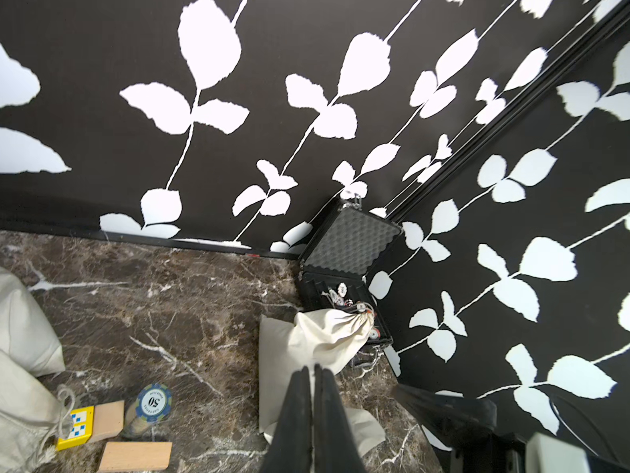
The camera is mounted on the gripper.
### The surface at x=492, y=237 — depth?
That's 73.4 cm.

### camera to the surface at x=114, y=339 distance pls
It's about 39.4 cm away.

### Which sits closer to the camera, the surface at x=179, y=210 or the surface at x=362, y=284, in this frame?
It looks like the surface at x=179, y=210 is nearer.

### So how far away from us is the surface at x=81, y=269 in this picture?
Estimated at 41.9 cm.

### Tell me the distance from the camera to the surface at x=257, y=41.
Approximately 36.6 cm.

